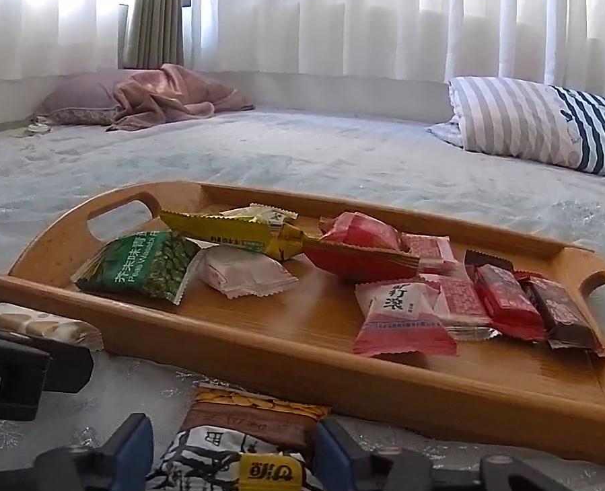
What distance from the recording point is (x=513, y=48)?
1.514 m

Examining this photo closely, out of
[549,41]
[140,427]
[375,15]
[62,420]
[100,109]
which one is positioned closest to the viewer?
[140,427]

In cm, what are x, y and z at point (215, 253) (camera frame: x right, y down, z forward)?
(-5.0, 0.5, 28.7)

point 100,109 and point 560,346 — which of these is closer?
point 560,346

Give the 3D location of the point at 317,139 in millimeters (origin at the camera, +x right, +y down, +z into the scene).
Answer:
(35, -222, 1038)

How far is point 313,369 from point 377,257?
0.326ft

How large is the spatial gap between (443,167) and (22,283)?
0.734m

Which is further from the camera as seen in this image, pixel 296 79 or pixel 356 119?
pixel 296 79

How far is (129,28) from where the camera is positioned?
1.607 metres

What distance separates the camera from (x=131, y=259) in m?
0.271

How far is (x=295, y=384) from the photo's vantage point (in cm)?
19.3

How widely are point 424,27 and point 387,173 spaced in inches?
45.36

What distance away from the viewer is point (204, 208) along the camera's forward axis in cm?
44.3

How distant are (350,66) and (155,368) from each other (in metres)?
1.662

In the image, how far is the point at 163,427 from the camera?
17.4cm

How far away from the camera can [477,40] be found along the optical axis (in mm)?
1549

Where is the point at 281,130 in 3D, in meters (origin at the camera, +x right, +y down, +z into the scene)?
(-0.044, -0.265, 1.141)

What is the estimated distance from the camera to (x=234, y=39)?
5.859 ft

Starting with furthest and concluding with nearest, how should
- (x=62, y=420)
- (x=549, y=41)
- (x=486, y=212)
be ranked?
1. (x=549, y=41)
2. (x=486, y=212)
3. (x=62, y=420)

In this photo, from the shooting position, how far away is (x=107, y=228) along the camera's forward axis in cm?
36.2

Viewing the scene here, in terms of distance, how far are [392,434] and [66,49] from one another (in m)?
1.548

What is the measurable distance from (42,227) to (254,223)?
0.196 metres

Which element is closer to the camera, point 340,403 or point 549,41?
point 340,403
